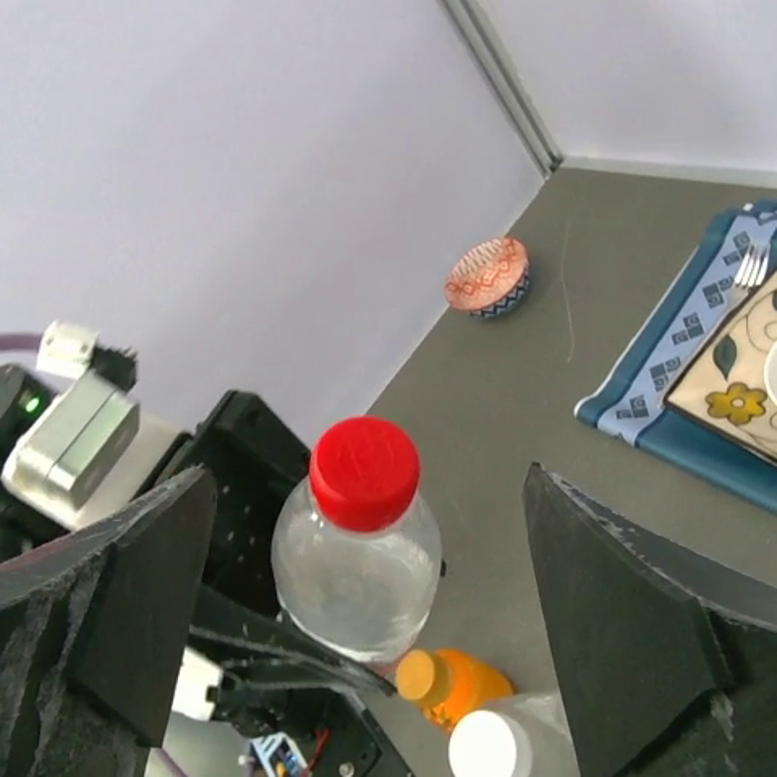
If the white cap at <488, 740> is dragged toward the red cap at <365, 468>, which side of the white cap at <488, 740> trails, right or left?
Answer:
right
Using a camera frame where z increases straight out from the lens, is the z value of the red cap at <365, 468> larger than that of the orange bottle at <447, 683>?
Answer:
no
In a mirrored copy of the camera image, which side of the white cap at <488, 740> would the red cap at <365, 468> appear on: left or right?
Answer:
right
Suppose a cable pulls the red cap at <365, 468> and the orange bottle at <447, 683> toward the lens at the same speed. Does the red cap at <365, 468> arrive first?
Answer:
yes
